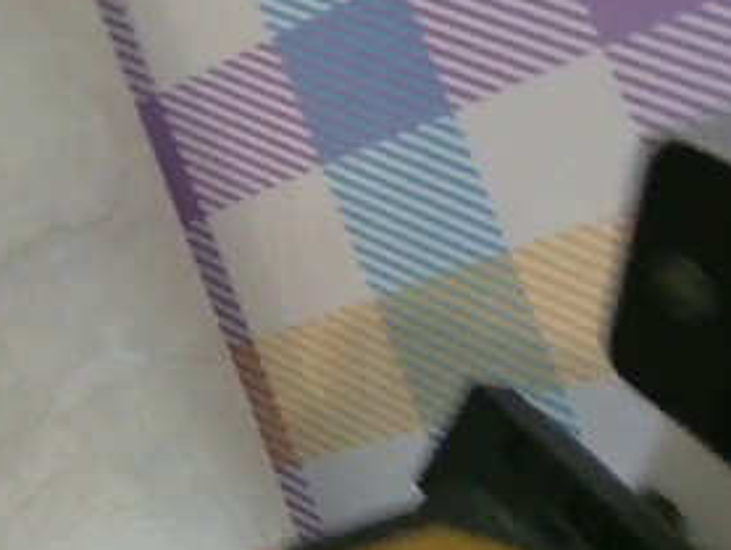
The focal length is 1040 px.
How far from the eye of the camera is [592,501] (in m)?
0.167

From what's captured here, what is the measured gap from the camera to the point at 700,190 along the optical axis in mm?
141

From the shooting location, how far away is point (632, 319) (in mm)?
157

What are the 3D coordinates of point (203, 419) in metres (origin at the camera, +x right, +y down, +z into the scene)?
(-0.090, 0.080, 0.570)

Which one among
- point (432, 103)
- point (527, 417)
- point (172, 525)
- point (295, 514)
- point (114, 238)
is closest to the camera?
point (527, 417)

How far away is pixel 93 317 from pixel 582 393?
0.297m

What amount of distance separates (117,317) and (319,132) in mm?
201

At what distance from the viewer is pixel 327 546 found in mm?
146

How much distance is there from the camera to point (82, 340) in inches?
19.22

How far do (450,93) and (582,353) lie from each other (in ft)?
0.560

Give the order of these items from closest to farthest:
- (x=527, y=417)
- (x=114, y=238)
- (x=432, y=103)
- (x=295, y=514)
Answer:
(x=527, y=417) → (x=114, y=238) → (x=432, y=103) → (x=295, y=514)

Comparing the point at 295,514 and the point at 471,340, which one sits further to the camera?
the point at 295,514

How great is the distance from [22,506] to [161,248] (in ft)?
0.699

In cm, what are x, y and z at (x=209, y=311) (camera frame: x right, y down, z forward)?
(-9.4, 2.2, 61.9)

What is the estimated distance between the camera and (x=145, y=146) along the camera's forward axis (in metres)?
0.615

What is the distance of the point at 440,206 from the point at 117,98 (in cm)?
20.5

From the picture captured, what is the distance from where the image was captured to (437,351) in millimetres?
660

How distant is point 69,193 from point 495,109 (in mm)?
256

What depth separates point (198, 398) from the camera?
22.60 inches

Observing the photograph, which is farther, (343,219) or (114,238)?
(343,219)

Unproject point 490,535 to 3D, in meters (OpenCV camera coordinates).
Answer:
(0.017, 0.037, 0.154)

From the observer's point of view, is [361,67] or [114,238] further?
[361,67]

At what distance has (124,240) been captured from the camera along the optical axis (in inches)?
21.89
